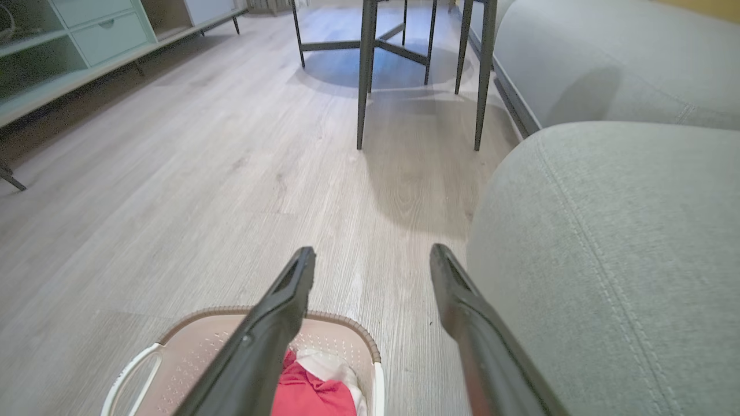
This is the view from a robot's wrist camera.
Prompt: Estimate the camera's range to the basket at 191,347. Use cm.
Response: approximately 38.7 centimetres

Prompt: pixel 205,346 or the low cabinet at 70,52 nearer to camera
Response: pixel 205,346

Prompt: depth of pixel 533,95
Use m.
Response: approximately 0.856 metres

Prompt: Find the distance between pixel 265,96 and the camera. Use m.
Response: approximately 1.326 metres

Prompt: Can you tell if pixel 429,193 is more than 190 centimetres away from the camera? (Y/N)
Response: N

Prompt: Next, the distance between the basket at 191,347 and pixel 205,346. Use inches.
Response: approximately 0.7 inches

